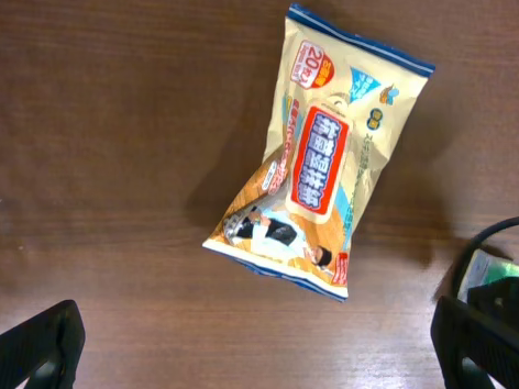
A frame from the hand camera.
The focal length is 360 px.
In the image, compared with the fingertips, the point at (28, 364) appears lower.
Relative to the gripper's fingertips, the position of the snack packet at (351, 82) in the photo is higher.
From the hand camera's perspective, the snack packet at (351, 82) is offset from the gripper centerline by 0.022 m up.
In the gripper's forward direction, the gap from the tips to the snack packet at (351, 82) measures 0.243 m.
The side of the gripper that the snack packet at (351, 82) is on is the right.
